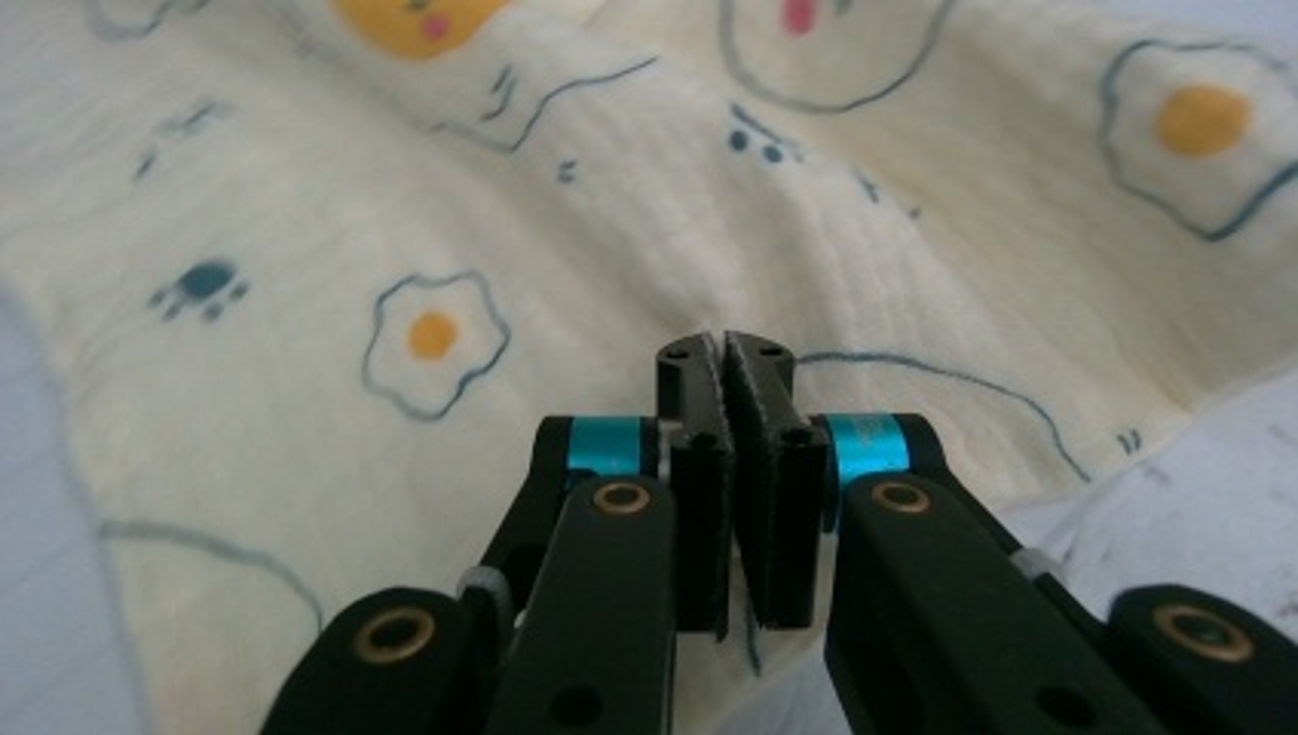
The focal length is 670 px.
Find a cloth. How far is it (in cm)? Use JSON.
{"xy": [375, 215], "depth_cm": 12.6}
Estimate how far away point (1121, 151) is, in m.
0.112
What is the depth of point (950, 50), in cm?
13.3
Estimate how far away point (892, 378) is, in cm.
9.7
